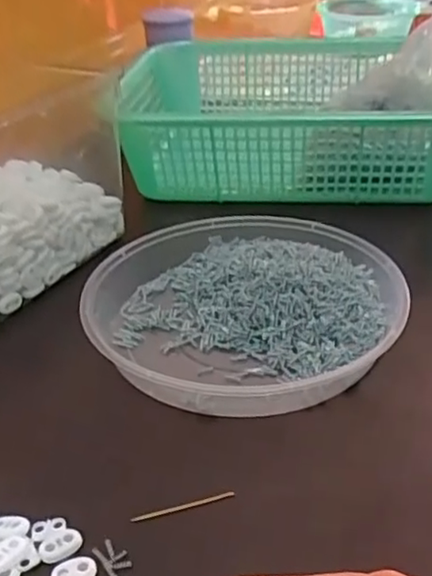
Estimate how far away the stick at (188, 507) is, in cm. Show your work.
Edge pixels: (130, 521), (235, 493)
True size ≈ 6.1 cm
Apparent size = √((235 − 130)² + (521 − 493)²) = 109 px
Focal length ≈ 630 px
Distance = focal length × true size ÷ apparent size = 630 × 6.1 ÷ 109 = 35.3 cm
